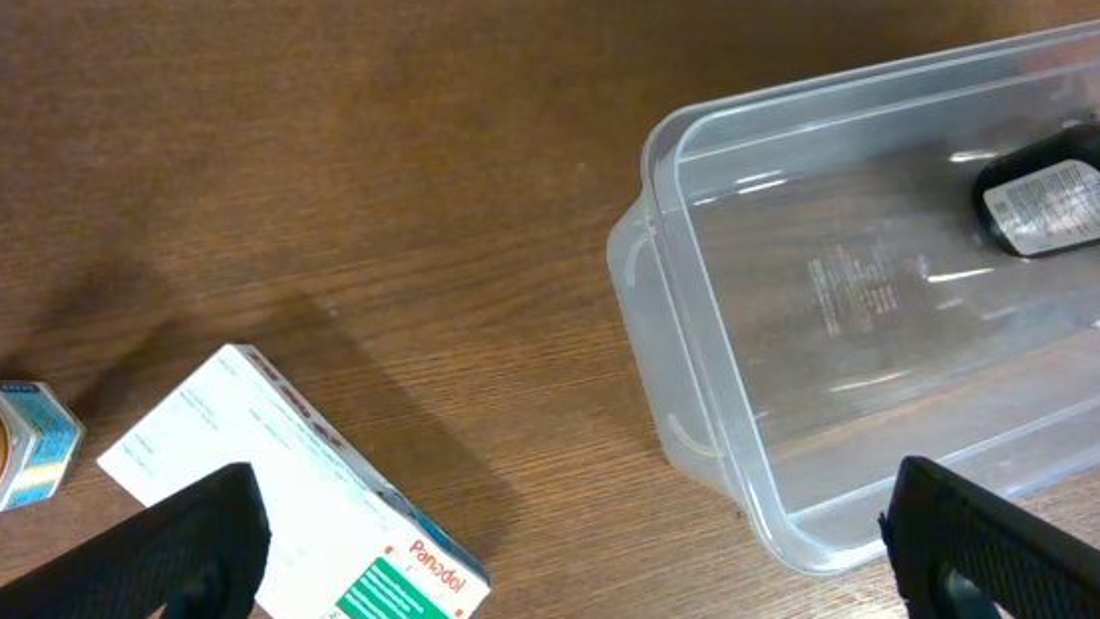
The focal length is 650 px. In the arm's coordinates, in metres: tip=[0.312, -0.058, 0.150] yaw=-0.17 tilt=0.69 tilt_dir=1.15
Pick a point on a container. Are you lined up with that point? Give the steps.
Container: pixel (12, 432)
Going straight down, the gripper lands at: (498, 441)
Offset right in the image ≈ -0.143 m
Offset up in the image ≈ 0.004 m
Image right, in the arm's axes = (cos(yaw), sin(yaw)) = (cos(-0.17), sin(-0.17)) = (0.986, -0.169)
Image up, in the arm's axes = (-sin(yaw), cos(yaw)) = (0.169, 0.986)
Move = offset right * image right + offset up * image up = -0.143 * (0.986, -0.169) + 0.004 * (0.169, 0.986) = (-0.140, 0.028) m
New position = tip + move = (0.312, -0.058) + (-0.140, 0.028) = (0.172, -0.030) m
Length of the move = sqrt((-0.140)^2 + 0.028^2) = 0.143 m
Lined up (within 0.02 m)? 0.143 >= 0.02, so no
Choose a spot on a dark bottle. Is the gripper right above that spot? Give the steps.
Dark bottle: pixel (1095, 184)
Going straight down, the gripper lands at: (498, 441)
Offset right in the image ≈ 0.225 m
Offset up in the image ≈ 0.098 m
Image right, in the arm's axes = (cos(yaw), sin(yaw)) = (cos(-0.17), sin(-0.17)) = (0.986, -0.169)
Image up, in the arm's axes = (-sin(yaw), cos(yaw)) = (0.169, 0.986)
Move = offset right * image right + offset up * image up = 0.225 * (0.986, -0.169) + 0.098 * (0.169, 0.986) = (0.238, 0.059) m
New position = tip + move = (0.312, -0.058) + (0.238, 0.059) = (0.550, 0.001) m
Length of the move = sqrt(0.238^2 + 0.059^2) = 0.245 m
Lined up (within 0.02 m)? 0.245 >= 0.02, so no
